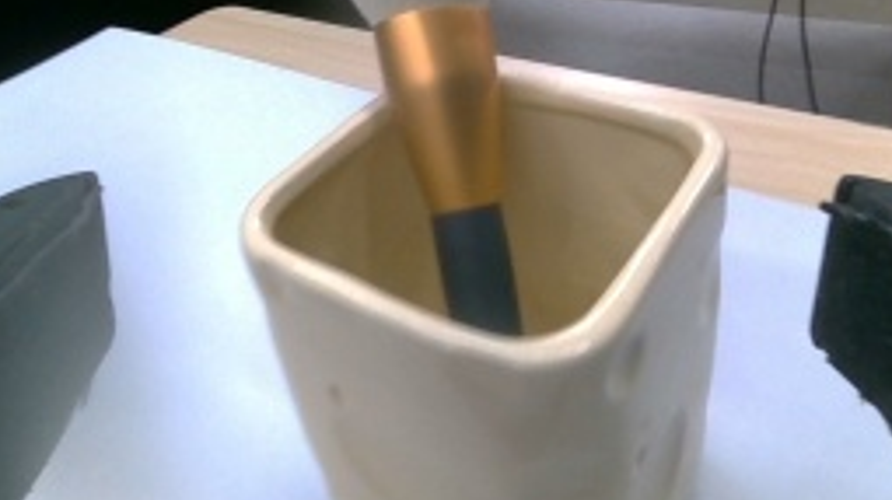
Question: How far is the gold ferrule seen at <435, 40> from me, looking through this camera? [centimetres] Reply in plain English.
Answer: From where the picture was taken, the gold ferrule seen at <435, 40> is about 16.7 centimetres away.

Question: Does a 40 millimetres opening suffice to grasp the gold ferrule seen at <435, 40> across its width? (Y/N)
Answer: Y.

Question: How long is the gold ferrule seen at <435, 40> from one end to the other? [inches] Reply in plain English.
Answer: The estimate for the length of the gold ferrule seen at <435, 40> is 1.8 inches.

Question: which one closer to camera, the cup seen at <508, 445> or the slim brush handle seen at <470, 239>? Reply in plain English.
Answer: Between the cup seen at <508, 445> and the slim brush handle seen at <470, 239>, the one more in the foreground is the cup.

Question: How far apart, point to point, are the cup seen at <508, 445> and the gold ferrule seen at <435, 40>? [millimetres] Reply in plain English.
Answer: As the crow flies, the cup seen at <508, 445> to the gold ferrule seen at <435, 40> is 85 millimetres.

